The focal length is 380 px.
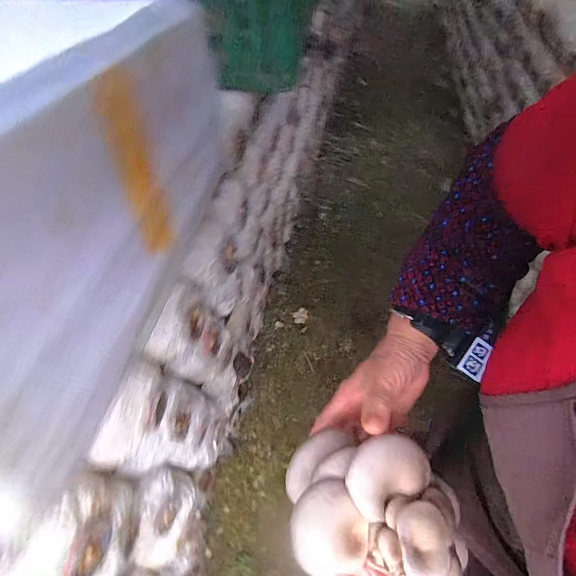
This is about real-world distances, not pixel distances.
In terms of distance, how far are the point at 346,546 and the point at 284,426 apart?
3.208 feet

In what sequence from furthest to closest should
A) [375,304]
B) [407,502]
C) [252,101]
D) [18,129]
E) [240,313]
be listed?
[375,304], [240,313], [252,101], [407,502], [18,129]

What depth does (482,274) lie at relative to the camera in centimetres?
34.0

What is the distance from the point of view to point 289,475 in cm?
31.4

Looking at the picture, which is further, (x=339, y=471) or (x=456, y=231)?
(x=456, y=231)

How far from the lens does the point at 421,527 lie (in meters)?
0.262

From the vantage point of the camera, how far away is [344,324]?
5.127 feet

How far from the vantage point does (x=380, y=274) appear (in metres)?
1.633

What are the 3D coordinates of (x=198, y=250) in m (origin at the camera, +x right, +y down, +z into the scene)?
(-0.152, -0.064, 0.670)

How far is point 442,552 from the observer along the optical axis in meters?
0.259

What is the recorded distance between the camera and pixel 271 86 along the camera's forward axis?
0.841 m

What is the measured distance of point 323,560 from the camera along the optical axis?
258 millimetres

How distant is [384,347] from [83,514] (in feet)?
1.234

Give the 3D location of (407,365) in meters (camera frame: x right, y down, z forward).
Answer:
(0.110, 0.071, 0.347)

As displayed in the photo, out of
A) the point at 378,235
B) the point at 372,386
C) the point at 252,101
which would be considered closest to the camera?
the point at 372,386

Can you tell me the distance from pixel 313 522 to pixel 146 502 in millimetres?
515

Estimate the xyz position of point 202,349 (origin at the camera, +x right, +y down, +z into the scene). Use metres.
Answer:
(-0.153, 0.111, 0.712)

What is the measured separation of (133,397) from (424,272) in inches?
15.44

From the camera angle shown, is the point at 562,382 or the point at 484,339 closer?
the point at 562,382

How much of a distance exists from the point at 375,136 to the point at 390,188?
2.325 feet

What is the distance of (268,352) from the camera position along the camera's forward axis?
4.506ft

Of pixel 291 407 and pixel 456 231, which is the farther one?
pixel 291 407

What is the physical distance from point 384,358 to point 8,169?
0.301m
